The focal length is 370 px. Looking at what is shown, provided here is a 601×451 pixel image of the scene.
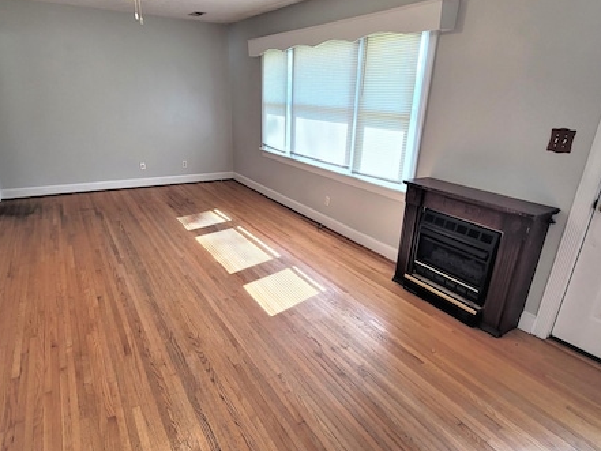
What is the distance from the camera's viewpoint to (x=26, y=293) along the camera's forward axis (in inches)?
104

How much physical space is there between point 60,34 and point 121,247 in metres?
3.12

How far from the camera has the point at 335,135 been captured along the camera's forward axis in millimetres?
3996

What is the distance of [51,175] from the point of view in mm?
4991

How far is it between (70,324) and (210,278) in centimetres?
106

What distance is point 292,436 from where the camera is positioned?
5.24 ft

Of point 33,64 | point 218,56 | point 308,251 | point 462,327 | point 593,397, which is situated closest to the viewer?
point 593,397

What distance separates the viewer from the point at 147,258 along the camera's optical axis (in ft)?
10.8

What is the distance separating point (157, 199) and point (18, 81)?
216 centimetres

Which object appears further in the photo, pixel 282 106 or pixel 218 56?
pixel 218 56

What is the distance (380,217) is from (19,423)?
298 cm

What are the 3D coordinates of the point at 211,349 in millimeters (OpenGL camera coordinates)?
(-540, -757, -2147)

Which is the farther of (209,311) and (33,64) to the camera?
(33,64)

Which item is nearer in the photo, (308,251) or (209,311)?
(209,311)

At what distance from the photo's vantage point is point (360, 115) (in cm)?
360

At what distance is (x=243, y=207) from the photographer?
4895mm

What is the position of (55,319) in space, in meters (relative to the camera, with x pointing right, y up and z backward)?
(-1.66, -0.64, -2.34)

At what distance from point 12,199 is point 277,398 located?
4960mm

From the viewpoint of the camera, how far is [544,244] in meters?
2.35

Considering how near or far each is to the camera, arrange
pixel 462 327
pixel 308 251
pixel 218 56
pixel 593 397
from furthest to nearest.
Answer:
pixel 218 56 > pixel 308 251 > pixel 462 327 > pixel 593 397

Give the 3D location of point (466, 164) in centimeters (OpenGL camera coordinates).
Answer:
(117, 42, -274)

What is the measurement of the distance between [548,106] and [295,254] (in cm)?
217

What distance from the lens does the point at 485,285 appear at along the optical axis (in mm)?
2457
